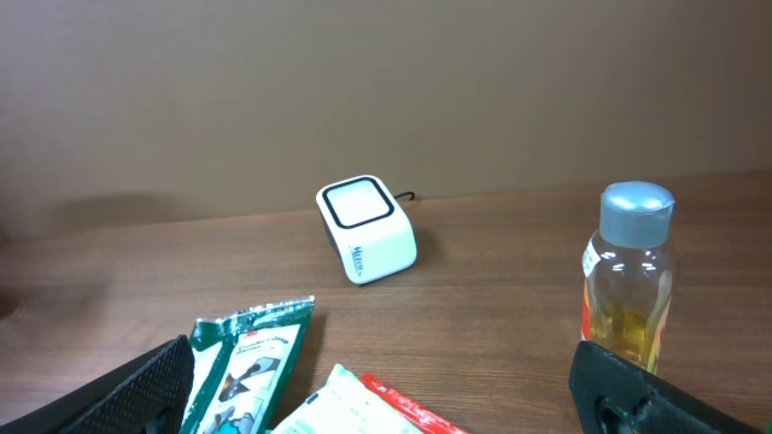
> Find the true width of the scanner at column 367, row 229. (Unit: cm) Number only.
9.2
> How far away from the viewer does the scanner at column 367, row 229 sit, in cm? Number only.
44.2
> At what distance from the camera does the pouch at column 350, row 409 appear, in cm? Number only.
27.3
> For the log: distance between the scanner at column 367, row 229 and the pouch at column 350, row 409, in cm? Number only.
20.7
